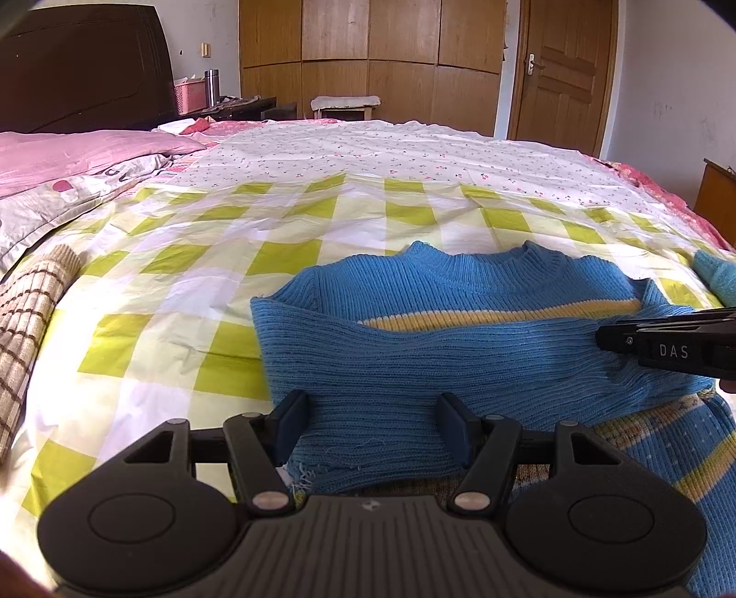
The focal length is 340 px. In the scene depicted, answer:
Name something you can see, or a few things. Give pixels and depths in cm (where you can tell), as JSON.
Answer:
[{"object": "dark headboard", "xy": [83, 65]}, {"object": "brown checked cloth", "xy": [28, 313]}, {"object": "green-checked bedsheet", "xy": [193, 285], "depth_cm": 24.1}, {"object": "small blue knit sweater", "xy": [460, 313], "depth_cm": 22.9}, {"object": "sleeve cuff", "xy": [377, 437], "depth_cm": 14.4}]

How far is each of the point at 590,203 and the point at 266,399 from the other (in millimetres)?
619

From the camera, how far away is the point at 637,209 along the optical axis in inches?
20.18

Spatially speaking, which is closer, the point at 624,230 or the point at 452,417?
the point at 452,417

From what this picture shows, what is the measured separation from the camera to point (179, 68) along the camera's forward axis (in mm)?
1139

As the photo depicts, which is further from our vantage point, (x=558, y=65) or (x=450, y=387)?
(x=558, y=65)

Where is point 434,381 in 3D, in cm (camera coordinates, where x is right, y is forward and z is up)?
(3.1, 16.3, -3.0)

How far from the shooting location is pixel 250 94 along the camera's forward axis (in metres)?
1.835

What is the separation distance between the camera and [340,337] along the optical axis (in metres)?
0.181

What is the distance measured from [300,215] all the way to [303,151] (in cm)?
41.0

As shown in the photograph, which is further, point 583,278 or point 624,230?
point 624,230

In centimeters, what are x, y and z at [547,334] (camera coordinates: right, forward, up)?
(10.6, 18.6, -0.9)

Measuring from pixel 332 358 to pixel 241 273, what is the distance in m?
0.136

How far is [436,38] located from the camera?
1.536 meters

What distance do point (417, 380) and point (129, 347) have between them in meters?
0.190

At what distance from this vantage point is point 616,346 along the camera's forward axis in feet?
0.570

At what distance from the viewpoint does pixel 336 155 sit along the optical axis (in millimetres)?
626

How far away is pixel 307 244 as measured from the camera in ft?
0.984
